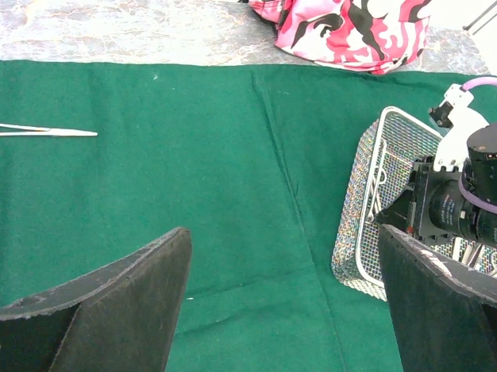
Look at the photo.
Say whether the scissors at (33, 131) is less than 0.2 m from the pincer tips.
No.
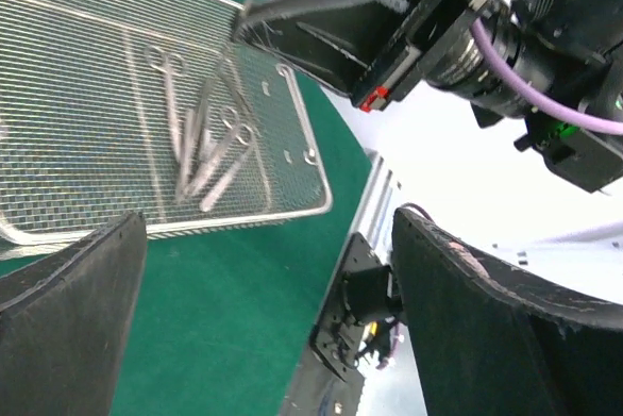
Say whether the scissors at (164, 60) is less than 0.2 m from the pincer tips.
No.
